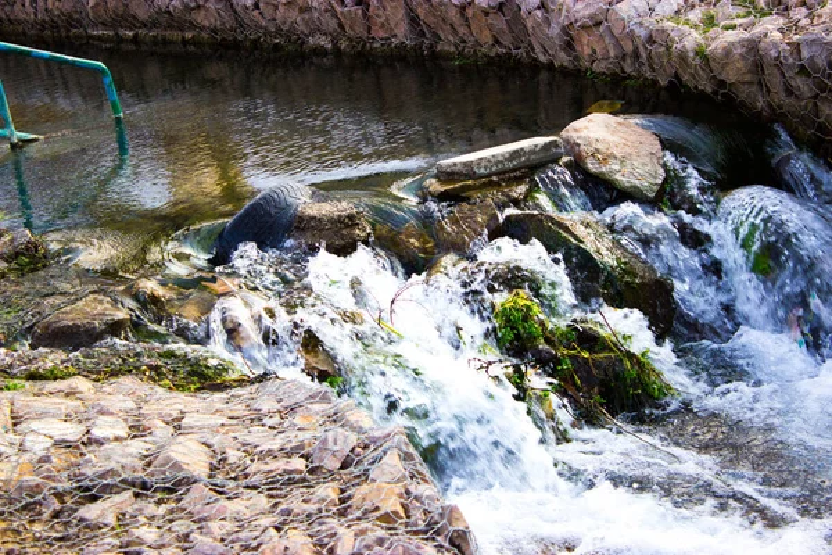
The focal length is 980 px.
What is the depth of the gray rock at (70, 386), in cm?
398.8
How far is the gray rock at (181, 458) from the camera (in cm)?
317.2
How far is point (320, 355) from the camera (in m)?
4.746
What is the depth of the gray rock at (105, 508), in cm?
293.2
